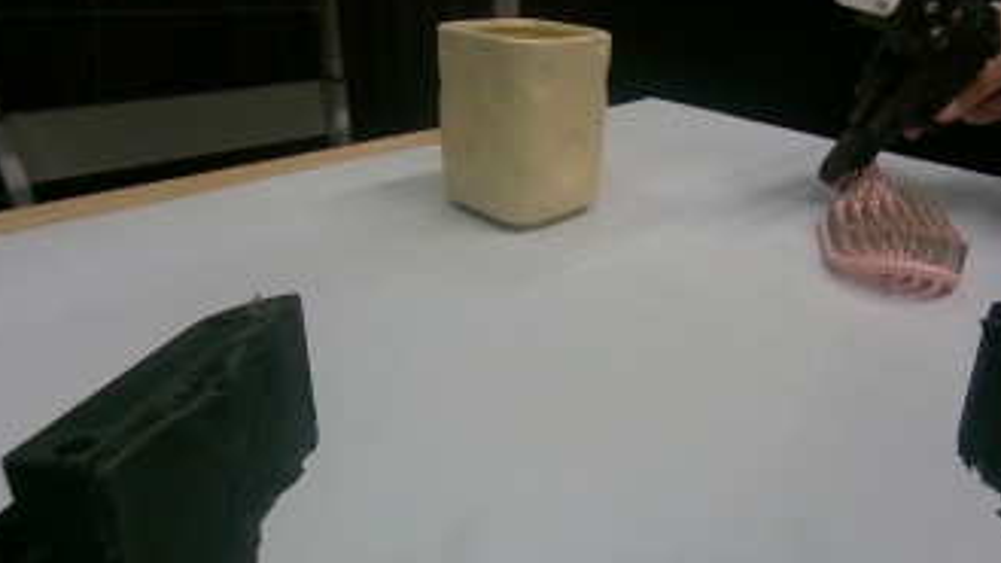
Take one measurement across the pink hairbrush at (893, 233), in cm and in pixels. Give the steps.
Physical size ≈ 8.0 cm
Endpoints: (829, 208), (962, 261)
Size in the image = sqrt((962 - 829)^2 + (261 - 208)^2) = 143 px
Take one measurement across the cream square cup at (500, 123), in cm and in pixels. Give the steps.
Physical size ≈ 9.7 cm
Endpoints: (442, 123), (603, 123)
Size in the image = 603 - 442 = 161 px
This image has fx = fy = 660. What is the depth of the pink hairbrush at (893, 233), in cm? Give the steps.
Distance from the camera = focal length * physical size / size in the image = 660 * 8.0 / 143 = 36.9 cm
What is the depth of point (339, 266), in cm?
34.8
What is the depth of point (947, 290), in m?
0.363
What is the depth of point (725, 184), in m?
0.503
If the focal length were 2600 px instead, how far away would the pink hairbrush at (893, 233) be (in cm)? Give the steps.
Distance from the camera = focal length * physical size / size in the image = 2600 * 8.0 / 143 = 145.5 cm
